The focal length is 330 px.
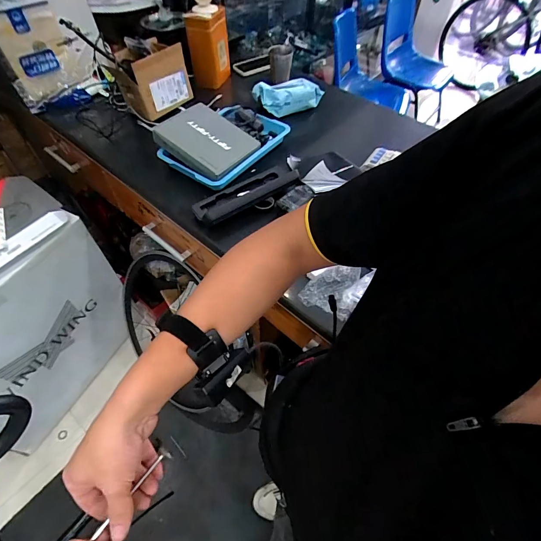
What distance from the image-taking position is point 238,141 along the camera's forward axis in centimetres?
89.6

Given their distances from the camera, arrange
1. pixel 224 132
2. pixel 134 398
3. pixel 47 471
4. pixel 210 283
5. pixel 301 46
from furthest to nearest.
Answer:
pixel 301 46 → pixel 47 471 → pixel 224 132 → pixel 210 283 → pixel 134 398

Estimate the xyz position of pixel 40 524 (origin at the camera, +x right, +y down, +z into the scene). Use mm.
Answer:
(-899, 990, 1278)

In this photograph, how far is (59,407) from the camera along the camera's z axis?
4.287 ft

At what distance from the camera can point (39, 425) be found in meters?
1.255

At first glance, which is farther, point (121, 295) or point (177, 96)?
point (121, 295)

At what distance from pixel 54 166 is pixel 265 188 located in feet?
3.791

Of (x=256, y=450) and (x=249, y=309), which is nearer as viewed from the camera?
(x=249, y=309)

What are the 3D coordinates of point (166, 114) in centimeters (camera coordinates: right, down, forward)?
(-33.3, -49.7, 106.5)

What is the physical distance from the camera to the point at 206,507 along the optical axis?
3.720 feet

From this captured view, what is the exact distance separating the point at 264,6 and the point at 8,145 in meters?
1.946

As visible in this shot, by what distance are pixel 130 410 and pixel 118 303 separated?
1221 mm

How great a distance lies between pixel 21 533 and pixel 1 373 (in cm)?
69.4

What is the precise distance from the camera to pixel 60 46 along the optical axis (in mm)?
1106

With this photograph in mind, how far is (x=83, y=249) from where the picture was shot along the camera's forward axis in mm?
1146

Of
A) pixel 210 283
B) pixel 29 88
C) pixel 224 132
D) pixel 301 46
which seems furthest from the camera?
pixel 301 46

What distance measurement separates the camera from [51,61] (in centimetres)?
109.9

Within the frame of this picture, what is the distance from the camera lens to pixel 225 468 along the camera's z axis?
1225 millimetres

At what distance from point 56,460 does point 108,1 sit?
1.728m

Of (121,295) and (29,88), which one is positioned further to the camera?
(121,295)

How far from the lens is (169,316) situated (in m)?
0.345

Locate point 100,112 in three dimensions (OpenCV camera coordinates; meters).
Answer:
(-0.568, -0.527, 1.120)

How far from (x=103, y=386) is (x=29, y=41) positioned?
129.3 cm
